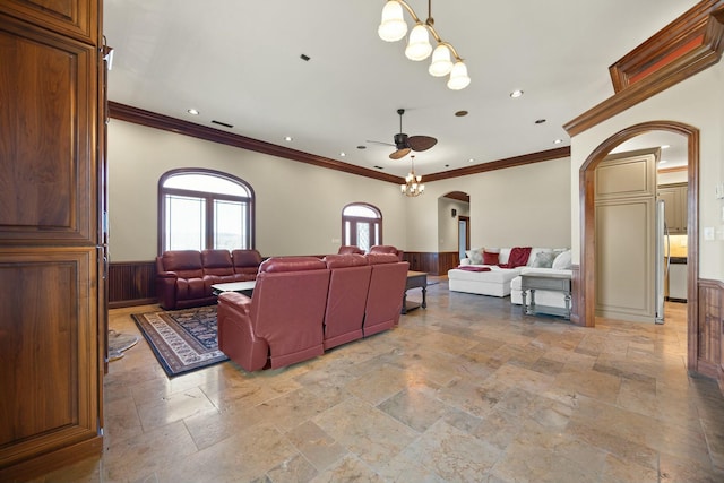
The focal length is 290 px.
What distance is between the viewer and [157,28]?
9.83 ft

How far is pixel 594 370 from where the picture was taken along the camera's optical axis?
262cm

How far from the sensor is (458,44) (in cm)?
316

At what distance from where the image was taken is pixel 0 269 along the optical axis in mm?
1315

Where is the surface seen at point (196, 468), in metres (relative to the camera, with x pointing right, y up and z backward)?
(-0.85, -1.16, -1.48)

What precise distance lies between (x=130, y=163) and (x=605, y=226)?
7725 millimetres

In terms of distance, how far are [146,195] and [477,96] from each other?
5.77 metres

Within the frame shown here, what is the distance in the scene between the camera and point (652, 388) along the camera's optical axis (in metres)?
2.29

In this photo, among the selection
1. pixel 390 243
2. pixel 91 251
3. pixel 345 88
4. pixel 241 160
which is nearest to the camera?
pixel 91 251

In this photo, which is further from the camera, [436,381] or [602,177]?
[602,177]

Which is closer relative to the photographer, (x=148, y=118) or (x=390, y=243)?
(x=148, y=118)

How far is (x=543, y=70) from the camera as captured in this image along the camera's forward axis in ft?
11.9

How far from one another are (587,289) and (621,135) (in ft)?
6.60

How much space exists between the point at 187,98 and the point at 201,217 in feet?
7.52

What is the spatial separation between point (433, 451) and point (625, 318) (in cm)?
431

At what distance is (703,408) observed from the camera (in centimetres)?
201

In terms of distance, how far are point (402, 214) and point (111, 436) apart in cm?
905

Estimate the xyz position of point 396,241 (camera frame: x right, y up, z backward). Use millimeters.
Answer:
(1165, 0, -9766)

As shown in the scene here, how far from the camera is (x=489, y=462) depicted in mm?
1529

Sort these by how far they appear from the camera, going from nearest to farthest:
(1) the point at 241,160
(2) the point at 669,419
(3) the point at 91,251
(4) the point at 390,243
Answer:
(3) the point at 91,251, (2) the point at 669,419, (1) the point at 241,160, (4) the point at 390,243

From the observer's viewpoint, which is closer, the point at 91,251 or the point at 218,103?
the point at 91,251

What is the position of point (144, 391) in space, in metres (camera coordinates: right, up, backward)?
(-1.71, -1.18, -2.27)

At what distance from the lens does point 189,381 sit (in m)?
2.42
